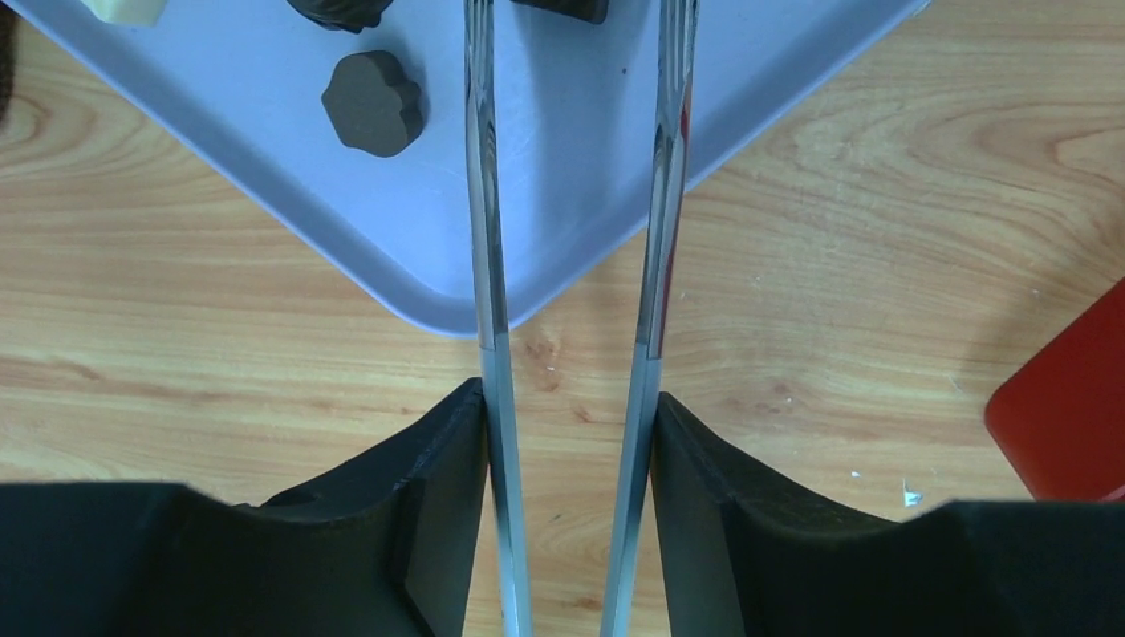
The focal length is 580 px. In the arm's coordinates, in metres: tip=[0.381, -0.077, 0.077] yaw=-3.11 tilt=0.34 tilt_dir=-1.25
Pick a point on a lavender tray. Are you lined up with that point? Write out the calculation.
Lavender tray: pixel (584, 173)
Spot straight below the gripper: (591, 286)
Error right in the picture ~ -0.004 m
Error up in the picture ~ 0.042 m
Picture right, in the arm's axes = (cos(yaw), sin(yaw)) = (cos(-3.11), sin(-3.11)) = (-1.000, -0.032)
Picture up, in the arm's axes = (-sin(yaw), cos(yaw)) = (0.032, -1.000)
Move = error right * picture right + error up * picture up = -0.004 * (-1.000, -0.032) + 0.042 * (0.032, -1.000) = (0.005, -0.042) m
New position = tip + move = (0.381, -0.077) + (0.005, -0.042) = (0.386, -0.119) m
Distance to move = sqrt(0.005**2 + (-0.042)**2) = 0.042 m
Lined up (within 0.02 m)? 0.042 >= 0.02, so no
